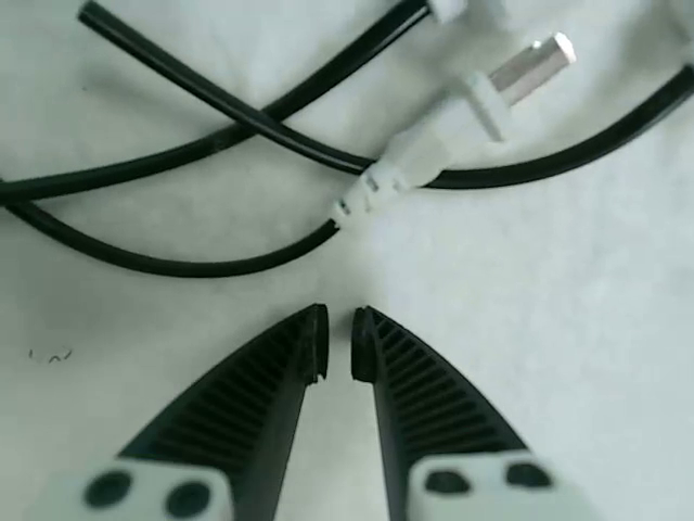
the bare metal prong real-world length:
15 millimetres
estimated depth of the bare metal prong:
85 millimetres
